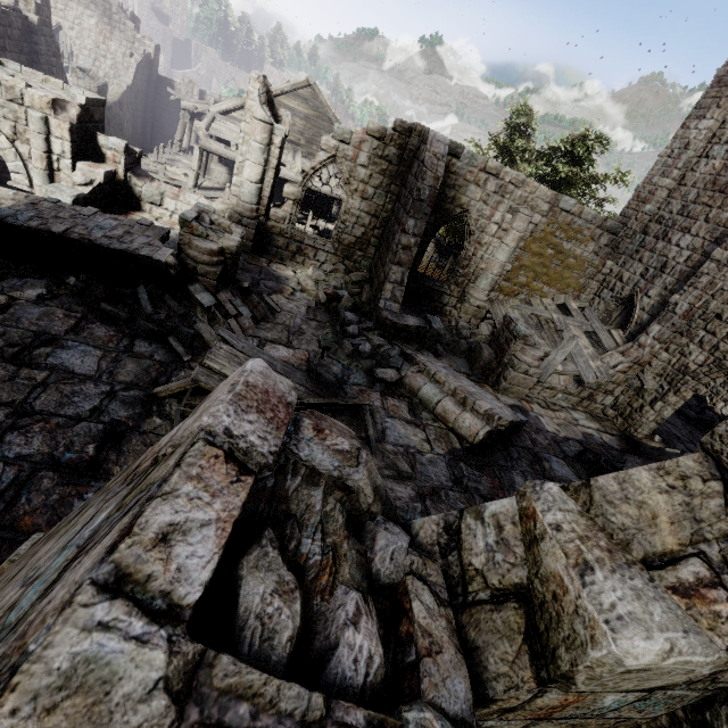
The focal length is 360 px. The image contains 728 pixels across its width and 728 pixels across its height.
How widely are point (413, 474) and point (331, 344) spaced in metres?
4.53

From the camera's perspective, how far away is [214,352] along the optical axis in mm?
6805

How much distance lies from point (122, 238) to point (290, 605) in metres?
9.69

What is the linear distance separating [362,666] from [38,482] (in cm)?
573

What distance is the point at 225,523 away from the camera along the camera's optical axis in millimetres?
1063

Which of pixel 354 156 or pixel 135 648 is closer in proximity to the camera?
pixel 135 648

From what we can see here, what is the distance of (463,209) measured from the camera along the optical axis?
557 inches

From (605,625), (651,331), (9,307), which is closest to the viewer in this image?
(605,625)

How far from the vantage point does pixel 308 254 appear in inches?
576

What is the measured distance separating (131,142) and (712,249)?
37.0 metres

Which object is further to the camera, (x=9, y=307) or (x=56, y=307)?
(x=56, y=307)

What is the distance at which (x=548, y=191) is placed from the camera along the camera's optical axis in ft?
45.9

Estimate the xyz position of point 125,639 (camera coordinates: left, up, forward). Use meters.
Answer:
(0.49, -0.57, 0.75)

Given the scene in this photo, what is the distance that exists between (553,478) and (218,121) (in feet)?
70.3

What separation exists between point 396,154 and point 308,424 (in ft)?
44.6

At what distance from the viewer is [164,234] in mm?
8766

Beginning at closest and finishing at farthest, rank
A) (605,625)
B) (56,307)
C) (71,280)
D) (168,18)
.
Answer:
1. (605,625)
2. (56,307)
3. (71,280)
4. (168,18)

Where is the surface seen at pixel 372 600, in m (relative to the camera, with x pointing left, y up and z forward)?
(-0.03, -0.86, 1.32)

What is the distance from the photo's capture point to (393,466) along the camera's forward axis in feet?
24.7

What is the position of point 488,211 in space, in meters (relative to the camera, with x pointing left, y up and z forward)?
(-4.87, 5.98, 14.23)

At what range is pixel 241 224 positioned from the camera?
43.0 ft

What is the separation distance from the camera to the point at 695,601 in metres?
1.57

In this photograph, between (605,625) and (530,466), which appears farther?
(530,466)
